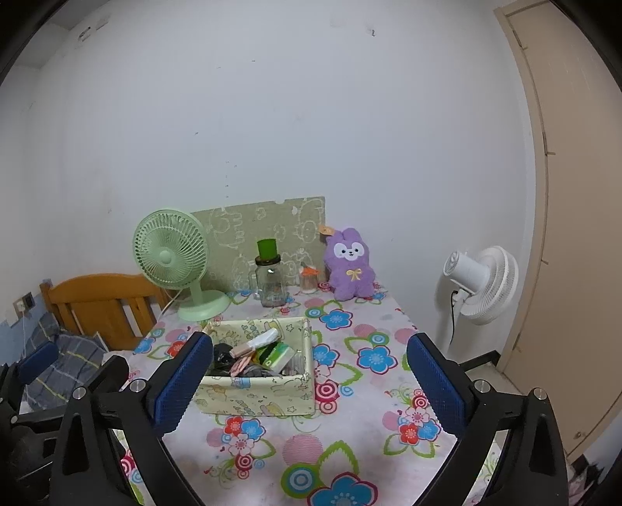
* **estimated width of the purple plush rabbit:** 12.1 cm.
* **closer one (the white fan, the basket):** The basket.
